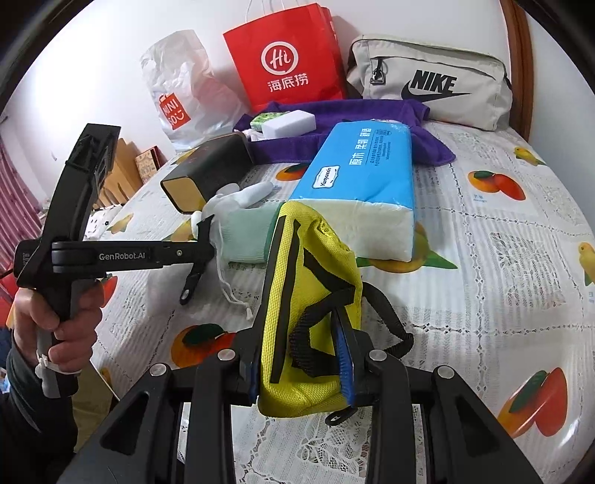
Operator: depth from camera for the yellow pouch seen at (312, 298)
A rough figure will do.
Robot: around 11 cm
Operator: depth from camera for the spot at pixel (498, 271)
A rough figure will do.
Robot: around 13 cm
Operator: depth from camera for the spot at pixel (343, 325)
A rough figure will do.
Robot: around 9 cm
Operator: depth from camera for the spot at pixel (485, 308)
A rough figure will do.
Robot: around 12 cm
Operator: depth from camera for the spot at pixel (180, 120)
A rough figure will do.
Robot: around 44 cm
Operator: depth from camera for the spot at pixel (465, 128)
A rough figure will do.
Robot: around 30 cm
